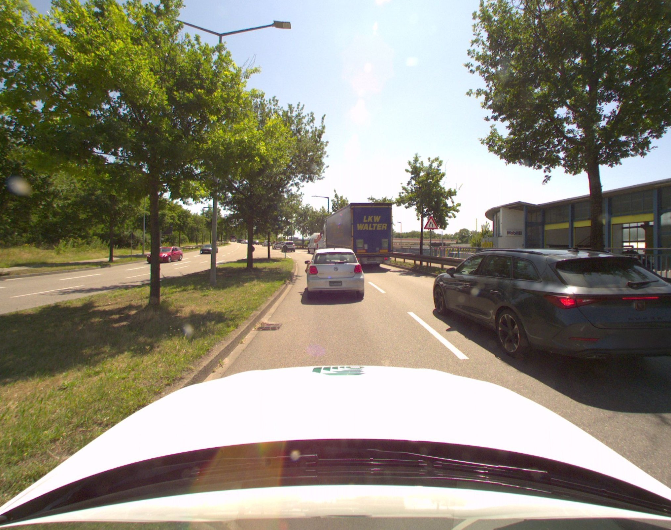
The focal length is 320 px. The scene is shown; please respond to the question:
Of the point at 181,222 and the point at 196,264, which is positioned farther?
the point at 181,222

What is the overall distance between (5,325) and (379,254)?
18.1 meters

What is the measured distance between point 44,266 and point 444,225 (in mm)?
28623

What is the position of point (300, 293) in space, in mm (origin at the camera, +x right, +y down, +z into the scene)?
(-1119, 881, 10360)

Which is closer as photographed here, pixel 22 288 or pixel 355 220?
pixel 22 288

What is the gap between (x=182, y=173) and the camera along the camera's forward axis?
633cm

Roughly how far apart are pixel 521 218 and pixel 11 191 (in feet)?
126

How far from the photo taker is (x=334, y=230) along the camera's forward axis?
27.0 metres

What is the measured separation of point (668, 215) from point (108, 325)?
91.7 feet

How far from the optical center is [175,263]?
97.2 feet

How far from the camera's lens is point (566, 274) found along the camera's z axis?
3.76 metres

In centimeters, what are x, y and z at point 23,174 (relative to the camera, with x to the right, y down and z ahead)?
(-1682, -485, 1695)

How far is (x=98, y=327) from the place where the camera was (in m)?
5.88

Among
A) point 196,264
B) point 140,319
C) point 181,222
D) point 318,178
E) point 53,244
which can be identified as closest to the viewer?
point 140,319

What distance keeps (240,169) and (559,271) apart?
6540 millimetres

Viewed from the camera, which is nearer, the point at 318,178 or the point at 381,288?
the point at 381,288

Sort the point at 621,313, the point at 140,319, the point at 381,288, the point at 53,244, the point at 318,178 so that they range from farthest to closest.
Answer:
the point at 53,244 > the point at 318,178 > the point at 381,288 > the point at 140,319 > the point at 621,313

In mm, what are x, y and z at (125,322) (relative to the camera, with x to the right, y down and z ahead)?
(-4064, 1083, 6271)

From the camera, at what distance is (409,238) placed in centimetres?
7790

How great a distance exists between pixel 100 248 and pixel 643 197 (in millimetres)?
55198

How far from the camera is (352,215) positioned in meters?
19.0

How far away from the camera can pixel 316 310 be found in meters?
7.66

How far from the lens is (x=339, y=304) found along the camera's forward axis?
8.25 metres
